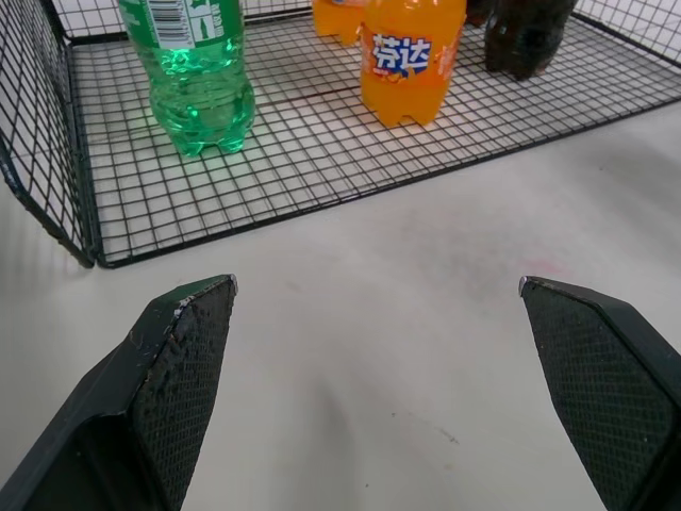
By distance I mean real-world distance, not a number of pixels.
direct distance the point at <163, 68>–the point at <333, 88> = 5.5 inches
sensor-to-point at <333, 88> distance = 12.6 inches
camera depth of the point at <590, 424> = 2.9 inches
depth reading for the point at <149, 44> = 8.1 inches
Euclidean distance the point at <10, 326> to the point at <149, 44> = 5.7 inches
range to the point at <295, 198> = 9.3 inches
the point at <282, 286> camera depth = 7.6 inches
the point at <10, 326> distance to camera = 6.8 inches
